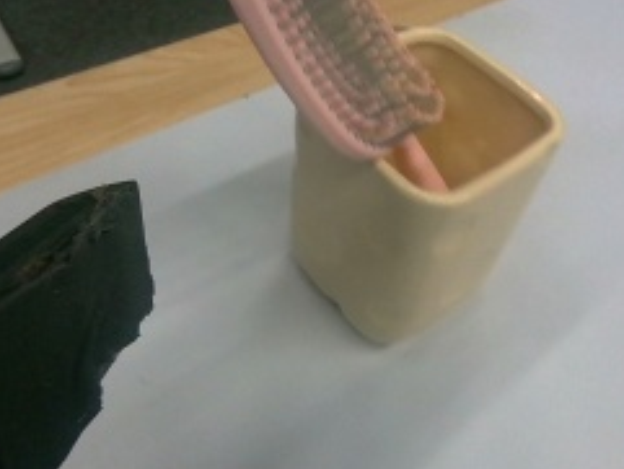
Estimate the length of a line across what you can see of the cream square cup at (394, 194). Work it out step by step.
True size ≈ 12.8 cm
Endpoints: (306, 271), (524, 84)
Apparent size = √((524 − 306)² + (271 − 84)²) = 287 px
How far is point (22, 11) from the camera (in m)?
1.358
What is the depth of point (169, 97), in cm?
37.4
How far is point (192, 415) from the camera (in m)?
0.230
